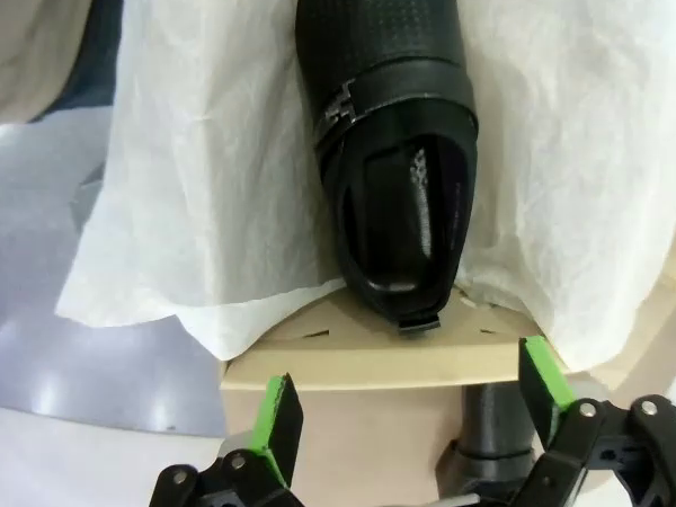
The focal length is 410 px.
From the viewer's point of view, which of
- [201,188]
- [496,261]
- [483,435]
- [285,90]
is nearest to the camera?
[201,188]

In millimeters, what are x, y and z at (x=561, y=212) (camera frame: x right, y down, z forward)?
(118, -22, 194)

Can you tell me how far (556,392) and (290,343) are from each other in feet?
0.49

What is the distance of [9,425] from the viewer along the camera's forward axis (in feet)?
5.17

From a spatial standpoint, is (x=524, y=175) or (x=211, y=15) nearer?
(x=211, y=15)

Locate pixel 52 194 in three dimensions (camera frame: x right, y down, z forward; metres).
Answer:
(-0.950, -0.202, 1.121)

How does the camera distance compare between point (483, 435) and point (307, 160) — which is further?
point (483, 435)

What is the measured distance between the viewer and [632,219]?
0.17m

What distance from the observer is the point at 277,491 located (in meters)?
0.08

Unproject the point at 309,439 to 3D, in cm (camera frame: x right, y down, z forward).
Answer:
(-2.9, 18.9, 38.5)

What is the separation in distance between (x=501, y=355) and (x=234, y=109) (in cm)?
19.0

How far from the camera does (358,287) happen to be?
21.3 cm

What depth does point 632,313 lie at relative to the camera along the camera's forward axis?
205 millimetres

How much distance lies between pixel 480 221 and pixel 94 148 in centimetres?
121.9

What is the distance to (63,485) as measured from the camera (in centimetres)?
178.5

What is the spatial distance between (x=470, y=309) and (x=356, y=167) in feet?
0.44

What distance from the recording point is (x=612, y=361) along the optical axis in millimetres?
221

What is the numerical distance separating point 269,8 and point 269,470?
168 mm

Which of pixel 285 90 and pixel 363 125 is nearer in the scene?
pixel 363 125

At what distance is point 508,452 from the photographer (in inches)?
12.38

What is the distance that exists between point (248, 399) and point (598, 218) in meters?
0.32

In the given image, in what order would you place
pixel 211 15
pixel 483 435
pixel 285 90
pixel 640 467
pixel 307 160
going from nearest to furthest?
pixel 640 467
pixel 211 15
pixel 285 90
pixel 307 160
pixel 483 435

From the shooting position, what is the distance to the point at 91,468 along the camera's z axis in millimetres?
1708
